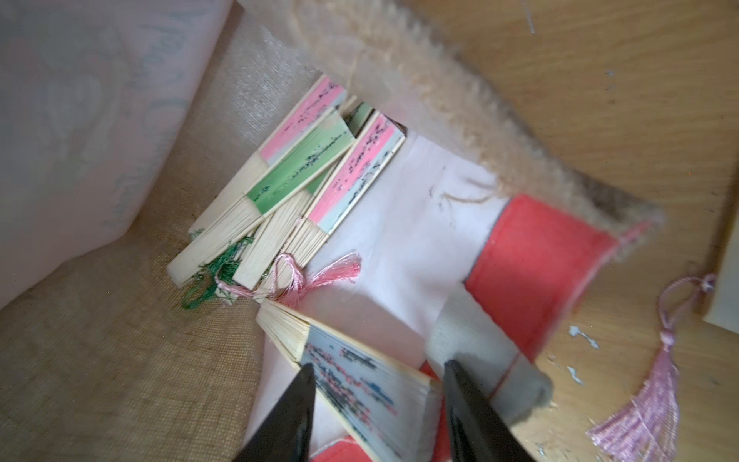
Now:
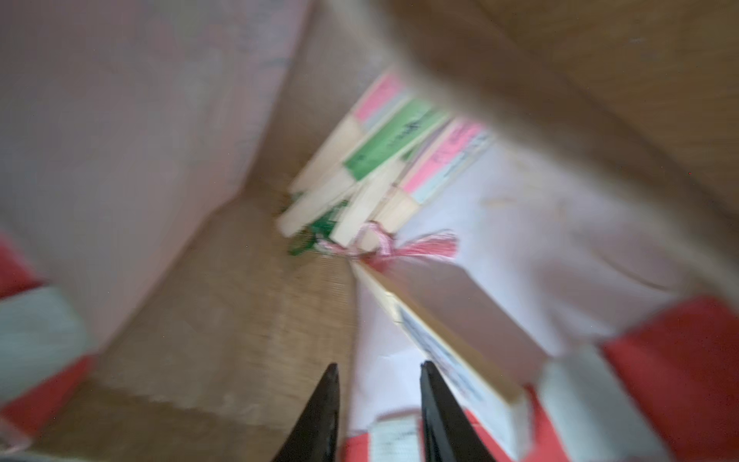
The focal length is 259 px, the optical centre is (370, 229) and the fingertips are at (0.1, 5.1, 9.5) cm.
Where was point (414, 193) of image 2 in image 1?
[321, 222]
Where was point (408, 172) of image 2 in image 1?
[314, 202]
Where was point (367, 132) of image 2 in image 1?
[272, 164]
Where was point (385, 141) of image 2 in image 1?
[289, 172]
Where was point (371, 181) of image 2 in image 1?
[277, 214]
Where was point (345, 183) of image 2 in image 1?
[249, 216]
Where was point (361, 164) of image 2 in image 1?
[266, 195]
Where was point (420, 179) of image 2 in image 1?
[326, 208]
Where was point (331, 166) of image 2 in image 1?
[234, 200]
